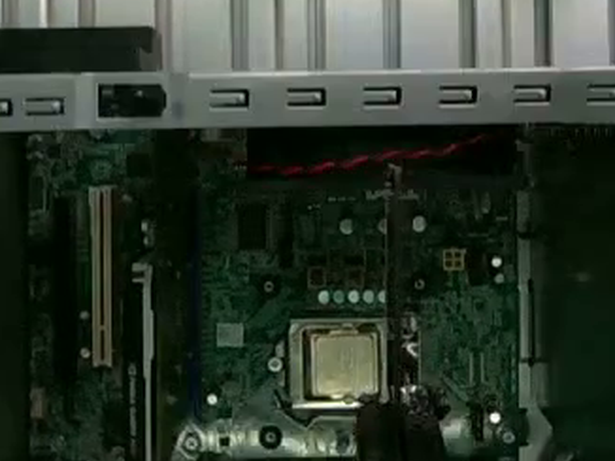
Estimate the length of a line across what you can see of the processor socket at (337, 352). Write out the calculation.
True span ≈ 4.5 cm
Edge pixels: (337, 318), (337, 409)
Span in pixels = 409 - 318 = 91 px
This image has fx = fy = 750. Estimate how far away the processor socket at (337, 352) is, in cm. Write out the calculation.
Distance from the camera = focal length × true span / span in pixels = 750 × 4.5 / 91 = 37.1 cm
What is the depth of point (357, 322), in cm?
36.9
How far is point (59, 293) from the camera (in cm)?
36.5
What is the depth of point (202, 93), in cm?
21.6
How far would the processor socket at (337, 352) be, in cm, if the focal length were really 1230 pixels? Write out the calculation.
Distance from the camera = focal length × true span / span in pixels = 1230 × 4.5 / 91 = 60.8 cm
